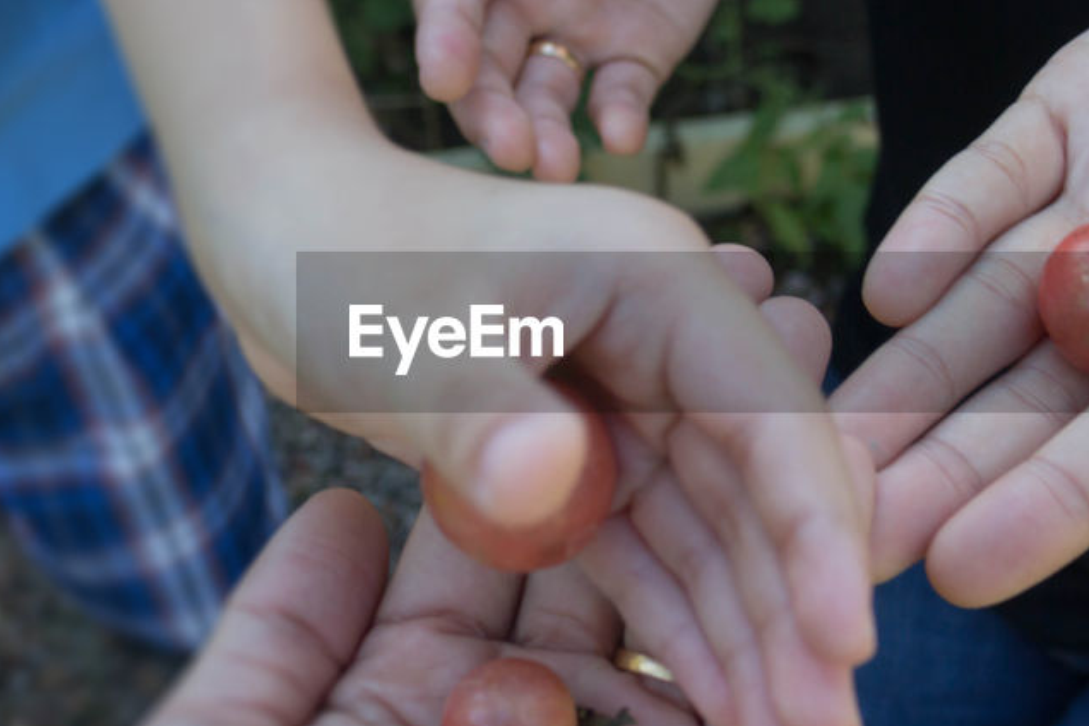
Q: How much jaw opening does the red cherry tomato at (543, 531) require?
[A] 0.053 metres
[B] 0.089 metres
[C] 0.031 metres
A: [C]
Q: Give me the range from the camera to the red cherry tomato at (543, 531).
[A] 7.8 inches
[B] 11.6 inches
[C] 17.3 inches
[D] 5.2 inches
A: [B]
